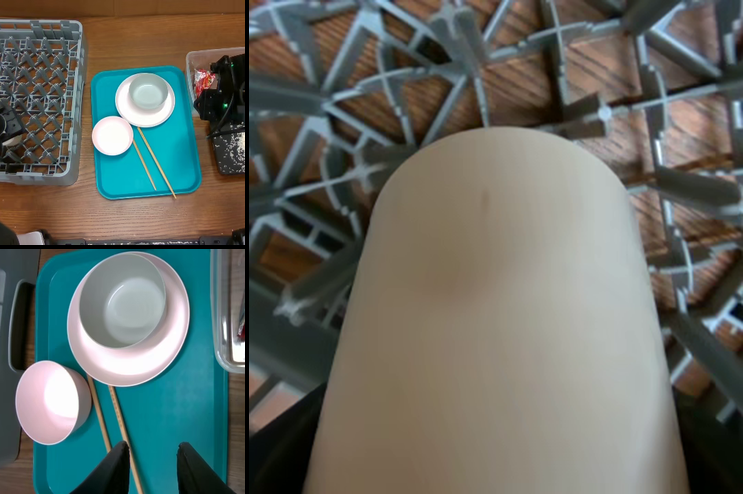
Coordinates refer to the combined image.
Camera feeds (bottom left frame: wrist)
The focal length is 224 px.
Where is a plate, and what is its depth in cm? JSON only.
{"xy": [139, 367], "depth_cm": 31.3}
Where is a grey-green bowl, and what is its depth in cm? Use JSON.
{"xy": [123, 307], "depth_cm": 32.3}
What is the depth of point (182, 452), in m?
0.08
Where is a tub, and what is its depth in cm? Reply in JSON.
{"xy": [219, 318], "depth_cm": 19.4}
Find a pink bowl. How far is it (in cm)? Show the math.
Pixel: (51, 400)
Edge pixels: (23, 428), (78, 373)
Size in the image = sqrt((78 - 23)^2 + (428 - 373)^2) = 78 px
Actual size ≈ 11.8 cm
Distance = focal length * actual size / size in the image = 224 * 11.8 / 78 = 33.9 cm
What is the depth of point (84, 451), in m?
0.35
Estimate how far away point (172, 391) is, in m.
0.30
